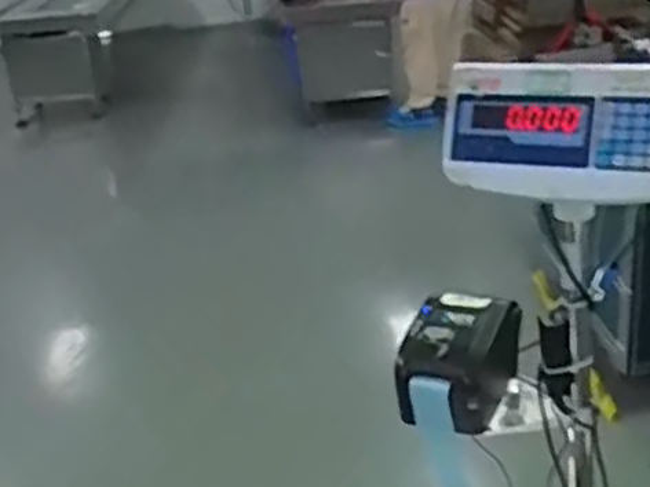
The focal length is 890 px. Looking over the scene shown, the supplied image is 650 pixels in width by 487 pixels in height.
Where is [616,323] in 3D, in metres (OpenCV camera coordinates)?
(0.759, 0.210, 2.318)

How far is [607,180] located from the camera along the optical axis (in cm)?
106.2

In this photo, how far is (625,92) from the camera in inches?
41.25

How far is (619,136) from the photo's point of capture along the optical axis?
3.448ft

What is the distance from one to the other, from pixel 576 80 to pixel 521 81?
0.068 meters

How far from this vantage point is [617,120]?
3.442 feet

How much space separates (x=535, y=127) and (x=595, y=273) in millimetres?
257

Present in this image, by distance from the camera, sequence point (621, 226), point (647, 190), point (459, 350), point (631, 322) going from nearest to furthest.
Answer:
1. point (647, 190)
2. point (621, 226)
3. point (459, 350)
4. point (631, 322)

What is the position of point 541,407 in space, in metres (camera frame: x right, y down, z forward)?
(0.332, 0.251, 1.361)

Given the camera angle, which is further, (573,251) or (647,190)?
(573,251)

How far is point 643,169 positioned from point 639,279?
129.7cm

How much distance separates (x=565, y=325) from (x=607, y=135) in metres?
0.339

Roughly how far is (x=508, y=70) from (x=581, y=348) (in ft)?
1.427

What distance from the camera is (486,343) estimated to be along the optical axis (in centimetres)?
134.8

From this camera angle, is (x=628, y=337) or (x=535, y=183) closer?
(x=535, y=183)

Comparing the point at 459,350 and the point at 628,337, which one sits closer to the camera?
the point at 459,350

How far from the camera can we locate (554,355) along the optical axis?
1.304 meters

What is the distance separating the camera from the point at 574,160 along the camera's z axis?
3.527 ft

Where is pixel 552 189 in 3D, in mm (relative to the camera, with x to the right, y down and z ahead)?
(282, -67, 1100)

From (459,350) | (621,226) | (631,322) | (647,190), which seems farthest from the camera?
(631,322)

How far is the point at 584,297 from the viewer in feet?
4.103

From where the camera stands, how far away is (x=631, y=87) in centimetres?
104.6

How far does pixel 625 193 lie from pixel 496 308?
386mm
